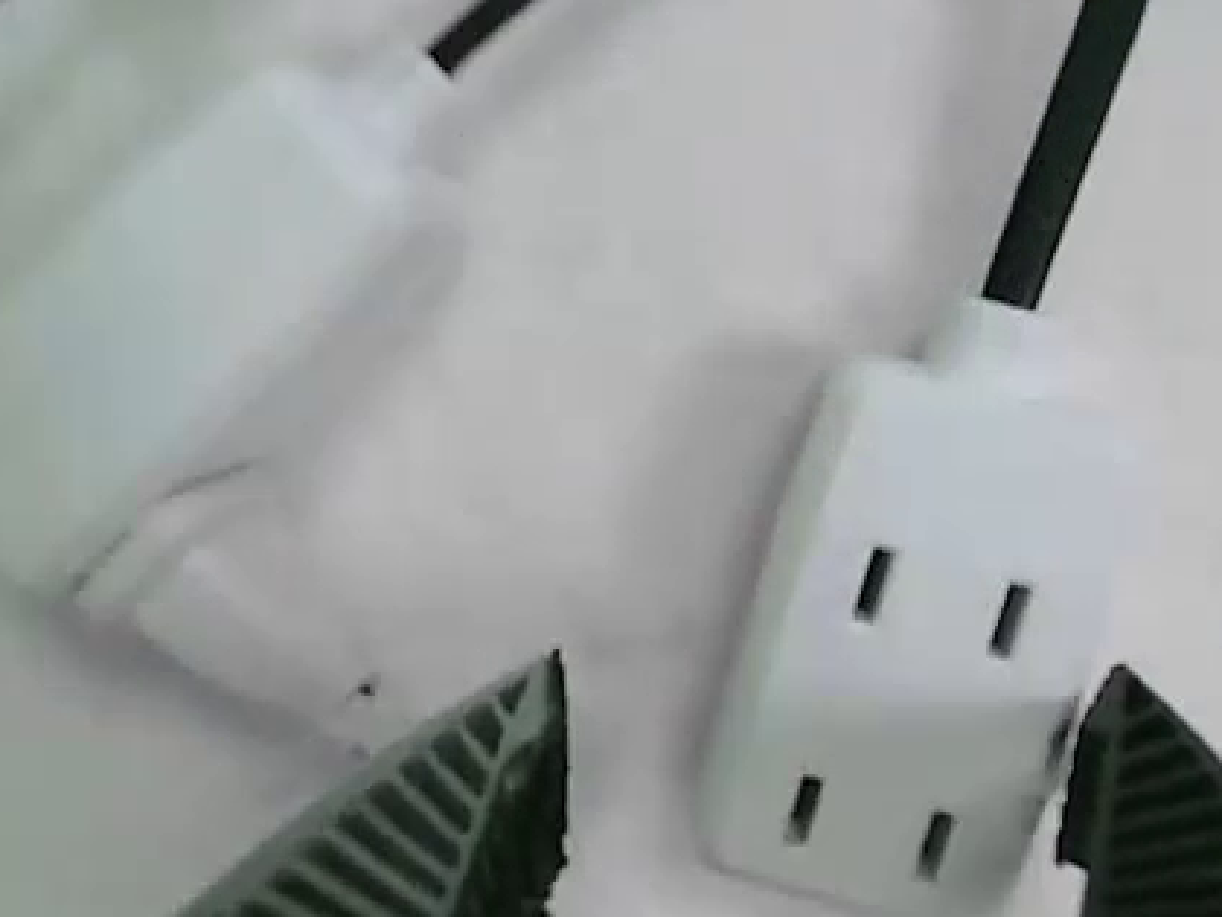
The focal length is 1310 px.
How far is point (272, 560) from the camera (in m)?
0.119
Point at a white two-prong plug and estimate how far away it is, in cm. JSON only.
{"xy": [254, 612], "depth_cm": 11.8}
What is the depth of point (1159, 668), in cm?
13.5
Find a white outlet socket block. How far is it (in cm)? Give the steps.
Pixel: (912, 638)
Opposite edges: (841, 899), (1022, 309)
Span in pixels = sqrt((1022 - 841)^2 + (899 - 309)^2) = 617 px
True span: about 5.8 cm
Depth = focal length * true span / span in pixels = 1310 * 5.8 / 617 = 12.3 cm
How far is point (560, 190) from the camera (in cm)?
13.3
